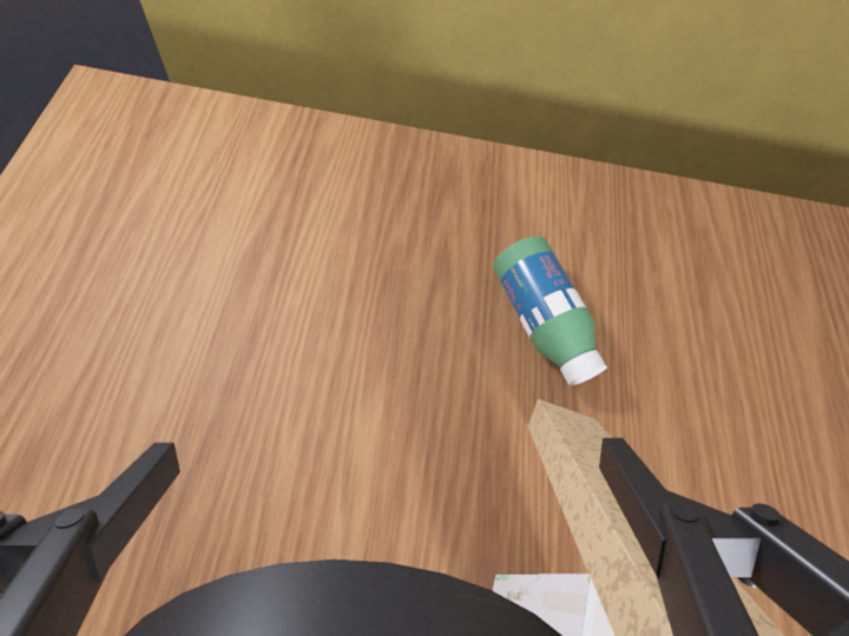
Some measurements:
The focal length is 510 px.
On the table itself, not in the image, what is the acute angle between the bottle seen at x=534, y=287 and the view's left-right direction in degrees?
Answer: 68
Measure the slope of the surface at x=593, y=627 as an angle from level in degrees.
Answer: 0
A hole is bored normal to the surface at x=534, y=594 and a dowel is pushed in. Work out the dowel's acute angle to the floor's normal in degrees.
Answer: 90
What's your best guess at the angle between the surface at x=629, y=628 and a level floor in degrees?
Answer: 90
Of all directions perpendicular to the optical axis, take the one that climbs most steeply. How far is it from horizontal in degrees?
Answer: 28
